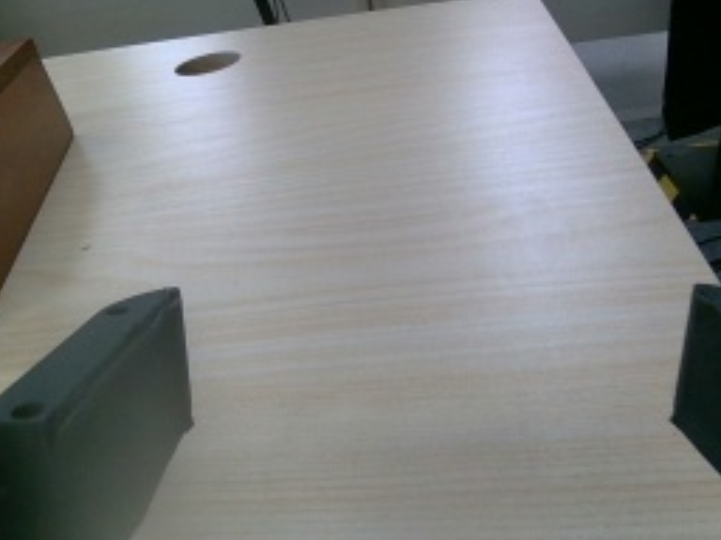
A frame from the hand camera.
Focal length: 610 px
[request] Distance of the spot at (232, 457) from the lens? A rough figure will do. Answer in a sentence.
[reply] It's about 16cm away.
[request] Depth of the spot at (342, 127) from the viewer? A rough figure will do. Tell me briefly.
[reply] Close to 32cm.
[request] Depth estimate for the spot at (643, 26), please. A rough figure will do. Tell me briefly.
[reply] Estimated at 155cm.
